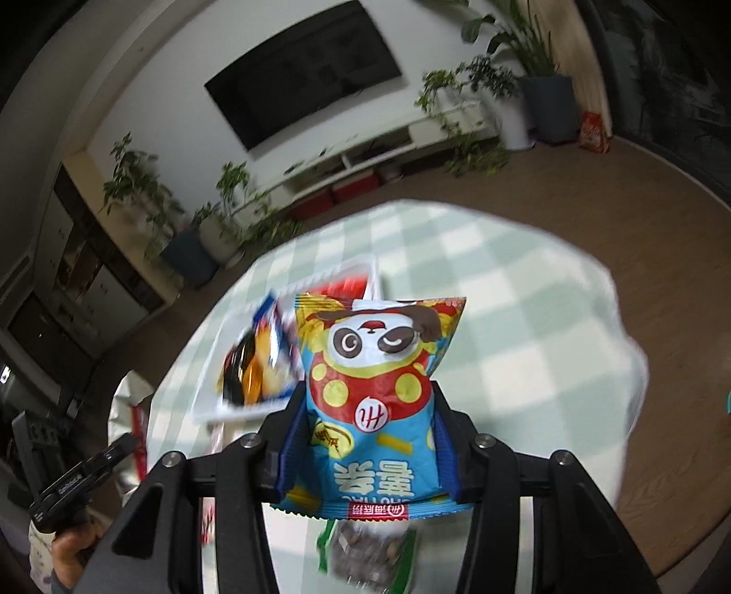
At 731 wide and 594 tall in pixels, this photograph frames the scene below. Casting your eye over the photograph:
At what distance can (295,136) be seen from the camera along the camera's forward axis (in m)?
1.80

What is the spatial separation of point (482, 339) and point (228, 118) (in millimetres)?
2403

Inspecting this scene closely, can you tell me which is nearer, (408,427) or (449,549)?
(408,427)

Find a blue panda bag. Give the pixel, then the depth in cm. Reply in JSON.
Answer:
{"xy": [379, 389], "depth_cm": 8.9}

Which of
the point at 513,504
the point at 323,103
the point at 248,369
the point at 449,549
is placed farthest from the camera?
the point at 323,103

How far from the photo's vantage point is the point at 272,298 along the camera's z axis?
0.32m

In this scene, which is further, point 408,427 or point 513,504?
point 408,427

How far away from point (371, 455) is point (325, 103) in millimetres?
2243

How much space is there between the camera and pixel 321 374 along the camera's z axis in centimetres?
9.2

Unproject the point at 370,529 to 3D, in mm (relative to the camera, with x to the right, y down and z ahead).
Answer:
(3, 156, 163)

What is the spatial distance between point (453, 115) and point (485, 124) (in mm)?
229

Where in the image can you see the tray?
(210, 407)

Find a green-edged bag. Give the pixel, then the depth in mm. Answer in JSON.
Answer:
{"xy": [366, 553], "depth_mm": 143}

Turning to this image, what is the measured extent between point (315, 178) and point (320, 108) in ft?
1.90

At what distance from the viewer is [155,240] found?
6.974 feet

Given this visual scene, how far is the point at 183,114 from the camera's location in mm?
1499

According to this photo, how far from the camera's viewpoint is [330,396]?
0.09 meters

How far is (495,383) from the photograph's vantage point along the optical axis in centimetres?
20.4

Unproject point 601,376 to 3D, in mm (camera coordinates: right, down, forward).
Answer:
(180, 46, 154)

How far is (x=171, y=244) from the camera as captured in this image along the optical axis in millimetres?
1979
